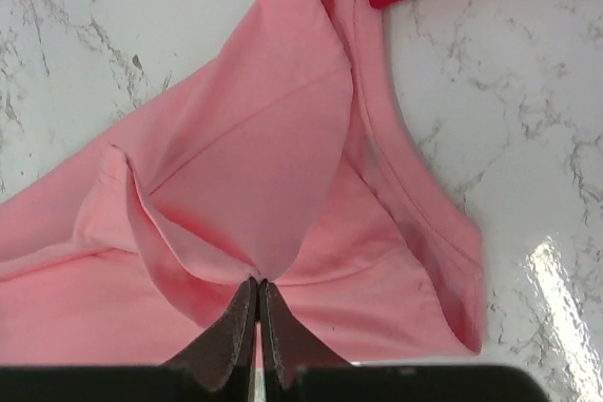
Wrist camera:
How far are the tips of the gripper jaws from the pink cloth at [273, 168] (cm)? No need to be exact.
12cm.

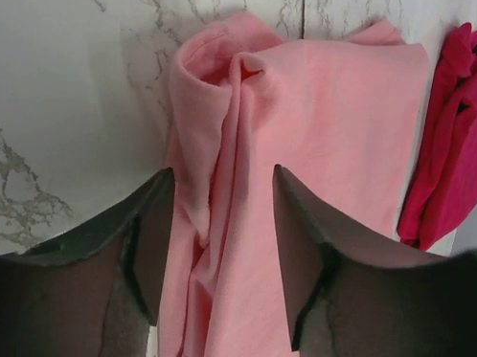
How far are the tips of the gripper jaws from the pink cloth at [323, 108] (cm)? No need to be exact.
7cm.

